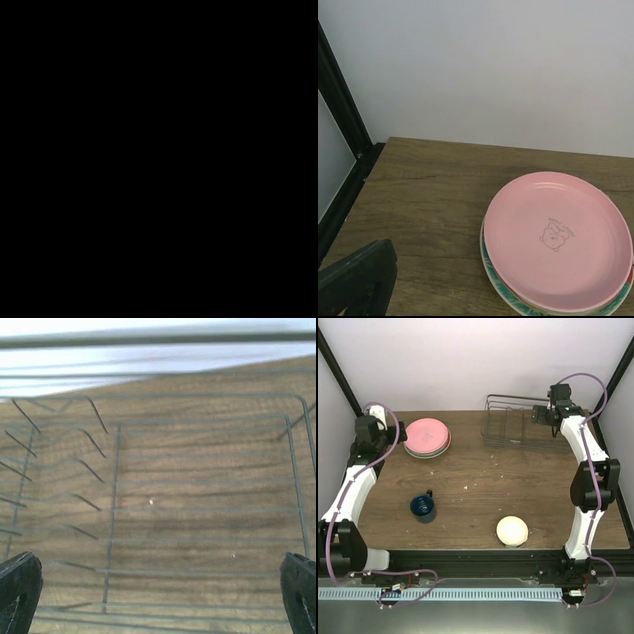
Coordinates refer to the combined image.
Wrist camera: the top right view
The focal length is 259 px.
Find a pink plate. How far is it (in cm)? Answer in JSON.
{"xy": [557, 240], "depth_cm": 35.9}
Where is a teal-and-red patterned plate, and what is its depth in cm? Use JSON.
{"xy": [497, 282], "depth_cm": 31.5}
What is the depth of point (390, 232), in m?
0.375
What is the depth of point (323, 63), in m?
0.375
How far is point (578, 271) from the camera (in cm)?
33.2
